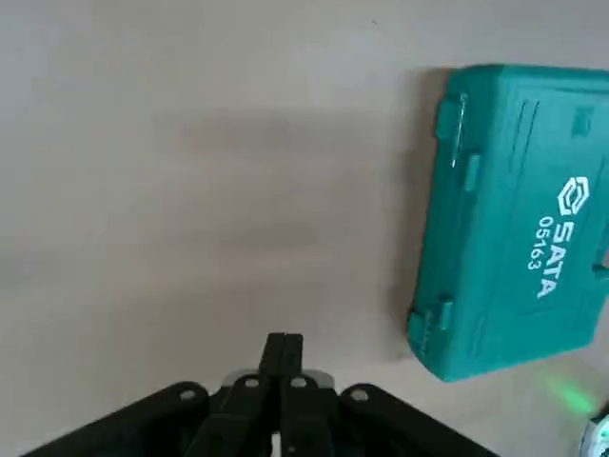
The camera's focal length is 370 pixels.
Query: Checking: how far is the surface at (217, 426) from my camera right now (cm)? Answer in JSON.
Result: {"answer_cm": 8.7}
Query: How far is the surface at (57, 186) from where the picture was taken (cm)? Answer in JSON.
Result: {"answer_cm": 27.0}
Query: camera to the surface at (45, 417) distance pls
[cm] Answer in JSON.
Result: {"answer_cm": 32.4}
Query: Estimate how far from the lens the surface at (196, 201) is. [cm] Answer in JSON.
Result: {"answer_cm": 31.1}
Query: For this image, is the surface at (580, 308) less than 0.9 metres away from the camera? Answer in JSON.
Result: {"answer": true}
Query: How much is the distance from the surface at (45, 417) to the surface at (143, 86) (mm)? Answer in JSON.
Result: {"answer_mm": 298}
